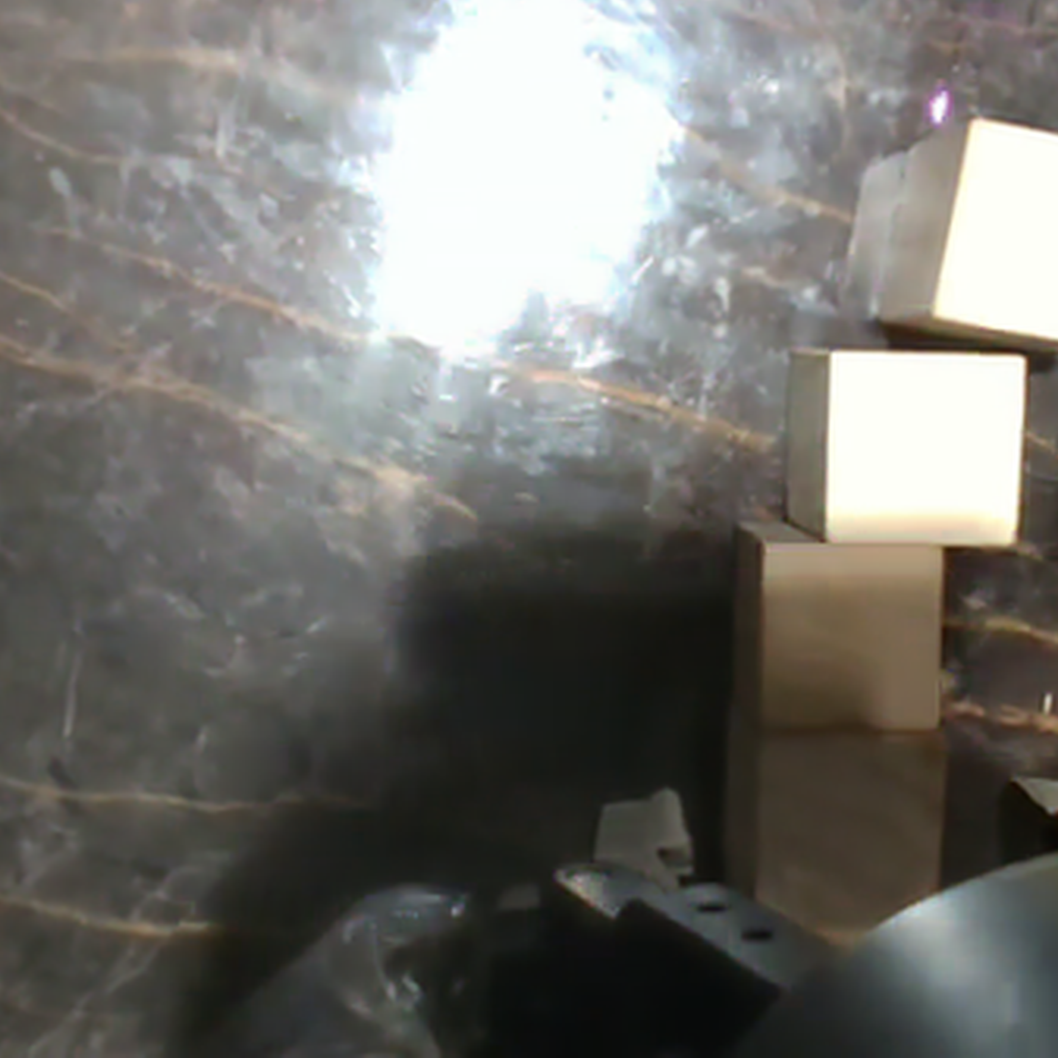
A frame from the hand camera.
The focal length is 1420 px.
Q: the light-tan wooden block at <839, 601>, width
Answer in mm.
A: approximately 32 mm
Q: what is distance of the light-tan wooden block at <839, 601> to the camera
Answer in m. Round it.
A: approximately 0.22 m
